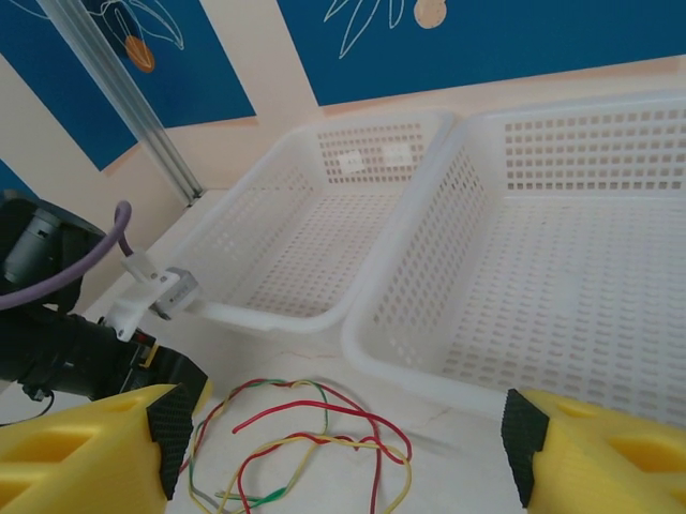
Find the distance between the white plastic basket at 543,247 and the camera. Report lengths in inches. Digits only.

16.8

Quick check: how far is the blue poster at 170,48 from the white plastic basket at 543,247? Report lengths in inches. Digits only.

24.2

